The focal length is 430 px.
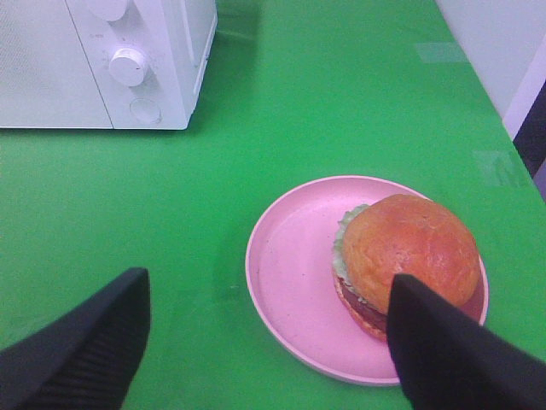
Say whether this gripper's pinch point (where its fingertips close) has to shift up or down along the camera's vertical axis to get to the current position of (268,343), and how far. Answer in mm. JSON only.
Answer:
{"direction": "down", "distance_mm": 97}

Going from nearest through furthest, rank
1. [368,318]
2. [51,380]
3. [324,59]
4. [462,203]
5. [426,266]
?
[51,380] → [426,266] → [368,318] → [462,203] → [324,59]

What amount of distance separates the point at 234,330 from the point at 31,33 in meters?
0.355

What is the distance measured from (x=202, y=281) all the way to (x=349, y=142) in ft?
0.816

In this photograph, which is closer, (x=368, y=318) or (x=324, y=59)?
(x=368, y=318)

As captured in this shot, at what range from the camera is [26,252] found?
423 millimetres

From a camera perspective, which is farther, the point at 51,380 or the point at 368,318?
the point at 368,318

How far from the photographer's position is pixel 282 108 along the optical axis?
0.570 meters

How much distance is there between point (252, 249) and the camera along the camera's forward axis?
0.394 metres

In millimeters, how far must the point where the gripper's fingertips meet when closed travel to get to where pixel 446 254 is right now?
210

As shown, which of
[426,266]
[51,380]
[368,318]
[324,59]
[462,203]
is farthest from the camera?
[324,59]

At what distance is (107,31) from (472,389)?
0.448 meters

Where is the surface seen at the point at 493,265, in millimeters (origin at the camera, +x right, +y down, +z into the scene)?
(207, 71, 405)

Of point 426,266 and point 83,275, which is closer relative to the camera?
point 426,266

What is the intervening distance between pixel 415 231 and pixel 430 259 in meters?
0.022

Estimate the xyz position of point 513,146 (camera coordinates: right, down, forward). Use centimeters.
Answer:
(28.6, -5.2, 51.5)

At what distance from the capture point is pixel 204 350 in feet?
1.169

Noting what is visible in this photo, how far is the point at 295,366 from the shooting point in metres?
0.346

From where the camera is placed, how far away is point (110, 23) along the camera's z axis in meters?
0.422

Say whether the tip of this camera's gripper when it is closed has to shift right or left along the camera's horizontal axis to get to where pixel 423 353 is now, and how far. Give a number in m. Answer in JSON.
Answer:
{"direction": "right", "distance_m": 0.035}

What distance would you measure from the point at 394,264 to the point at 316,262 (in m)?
0.114

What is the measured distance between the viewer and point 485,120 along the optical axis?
54.8 centimetres

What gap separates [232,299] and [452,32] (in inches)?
22.61

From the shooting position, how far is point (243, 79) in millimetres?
615

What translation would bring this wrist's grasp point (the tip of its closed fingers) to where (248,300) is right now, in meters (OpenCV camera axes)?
(-0.023, 0.068, 0.265)

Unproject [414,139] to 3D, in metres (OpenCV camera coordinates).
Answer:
(0.172, -0.061, 0.525)

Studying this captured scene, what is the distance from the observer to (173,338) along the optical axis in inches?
14.30
